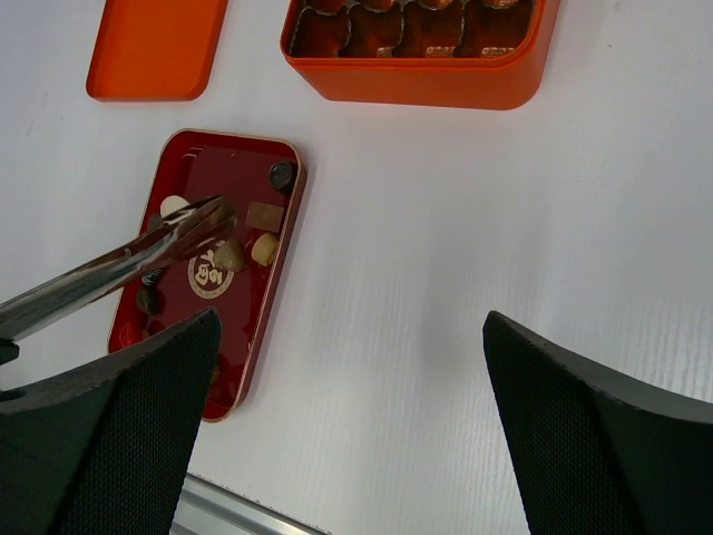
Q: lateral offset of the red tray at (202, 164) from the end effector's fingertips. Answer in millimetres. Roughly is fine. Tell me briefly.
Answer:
149 mm left to line up with the red tray at (202, 164).
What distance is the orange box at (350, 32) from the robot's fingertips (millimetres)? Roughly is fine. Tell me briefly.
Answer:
Looks like 261 mm.
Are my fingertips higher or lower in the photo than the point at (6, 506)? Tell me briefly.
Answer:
The fingertips are higher in the photo.
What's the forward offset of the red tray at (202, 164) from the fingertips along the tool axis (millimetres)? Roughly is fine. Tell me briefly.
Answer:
Estimated 263 mm.
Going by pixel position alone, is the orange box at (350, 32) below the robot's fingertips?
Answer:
No.
